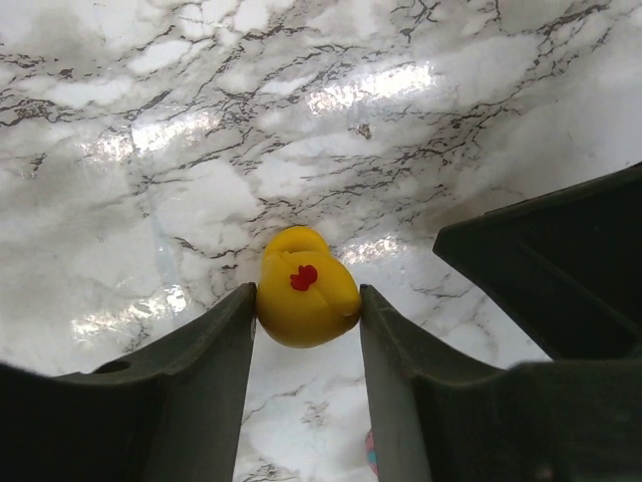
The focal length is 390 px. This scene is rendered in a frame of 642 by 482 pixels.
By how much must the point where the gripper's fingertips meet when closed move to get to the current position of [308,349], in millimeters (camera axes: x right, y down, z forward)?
(-1, 32, 43)

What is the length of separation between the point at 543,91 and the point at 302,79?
0.360 ft

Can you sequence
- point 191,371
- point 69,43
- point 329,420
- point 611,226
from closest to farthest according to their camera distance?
point 191,371 → point 611,226 → point 69,43 → point 329,420

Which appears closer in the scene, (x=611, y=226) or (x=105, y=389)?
(x=105, y=389)

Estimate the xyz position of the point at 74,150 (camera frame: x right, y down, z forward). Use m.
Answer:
(-0.099, -0.038, 0.155)

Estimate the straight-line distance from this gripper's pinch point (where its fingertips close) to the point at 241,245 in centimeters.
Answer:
4.3

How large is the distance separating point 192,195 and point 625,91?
205 millimetres

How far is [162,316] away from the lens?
0.177 meters

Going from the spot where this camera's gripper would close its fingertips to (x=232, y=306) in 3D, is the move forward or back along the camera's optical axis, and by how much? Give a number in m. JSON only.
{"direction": "back", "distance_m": 0.031}

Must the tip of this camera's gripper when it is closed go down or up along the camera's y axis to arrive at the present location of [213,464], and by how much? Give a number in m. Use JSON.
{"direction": "down", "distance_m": 0.031}

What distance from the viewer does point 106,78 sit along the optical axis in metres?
0.150

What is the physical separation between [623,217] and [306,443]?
0.572 ft

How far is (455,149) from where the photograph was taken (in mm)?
178

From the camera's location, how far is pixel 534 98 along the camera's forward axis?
177mm

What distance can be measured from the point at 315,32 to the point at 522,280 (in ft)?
0.406

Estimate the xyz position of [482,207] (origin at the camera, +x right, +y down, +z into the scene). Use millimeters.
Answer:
(75, -18, 187)

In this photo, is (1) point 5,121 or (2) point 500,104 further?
(2) point 500,104

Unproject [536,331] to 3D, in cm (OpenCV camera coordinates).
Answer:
(7.3, 2.9, 13.3)

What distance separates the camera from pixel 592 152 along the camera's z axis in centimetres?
18.8

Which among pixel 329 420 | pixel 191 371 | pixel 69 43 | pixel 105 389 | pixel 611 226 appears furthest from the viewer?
pixel 329 420

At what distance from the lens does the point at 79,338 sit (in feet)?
0.570

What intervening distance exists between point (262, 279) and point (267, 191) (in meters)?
0.046

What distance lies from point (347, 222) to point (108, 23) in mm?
121

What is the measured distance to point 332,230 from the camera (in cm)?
17.8

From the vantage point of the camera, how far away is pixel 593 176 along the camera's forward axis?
0.191 m

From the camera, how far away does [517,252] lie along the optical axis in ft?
0.447
